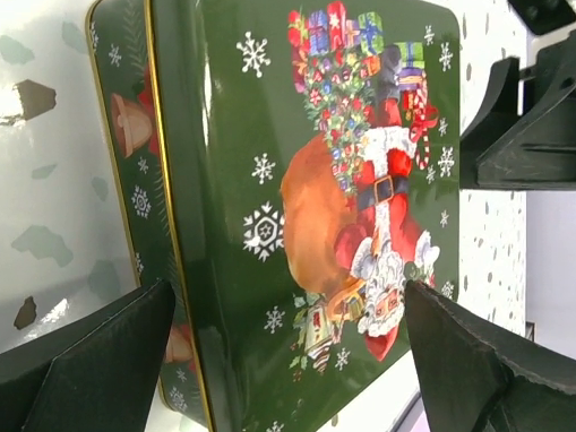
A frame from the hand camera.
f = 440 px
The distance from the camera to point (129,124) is 136 mm.
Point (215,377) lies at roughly 132 mm from the camera.
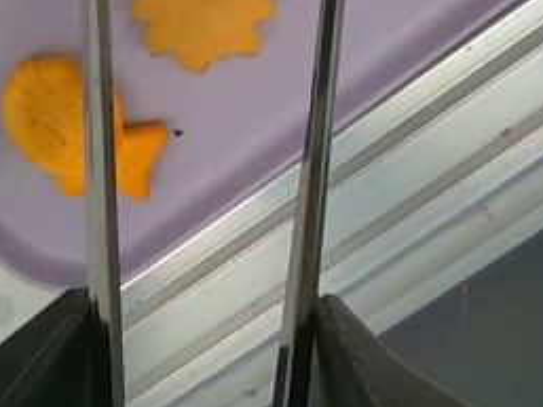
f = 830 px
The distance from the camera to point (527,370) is 369 mm.
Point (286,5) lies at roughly 270 mm from the camera.
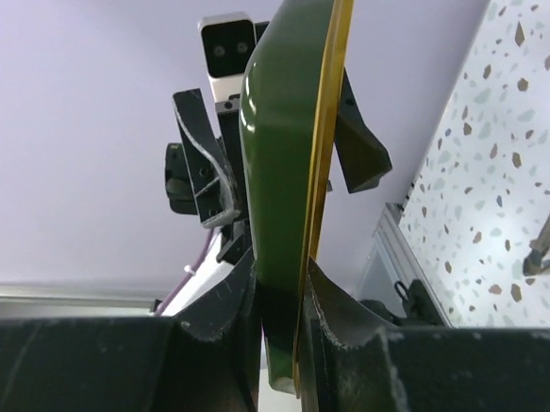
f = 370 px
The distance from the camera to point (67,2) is 521 mm.
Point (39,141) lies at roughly 636 mm from the camera.
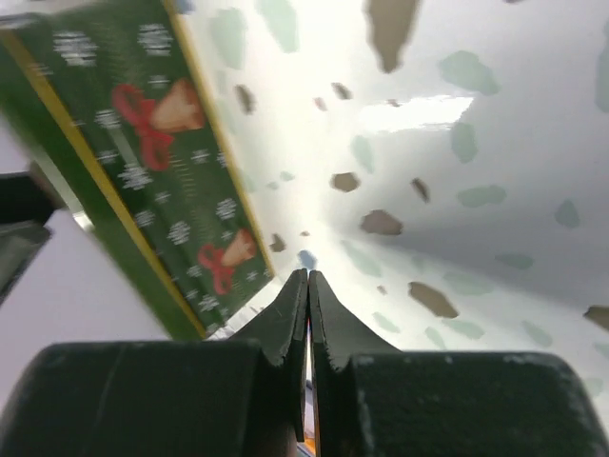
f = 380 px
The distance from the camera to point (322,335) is 84 mm.
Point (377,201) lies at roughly 134 mm from the camera.
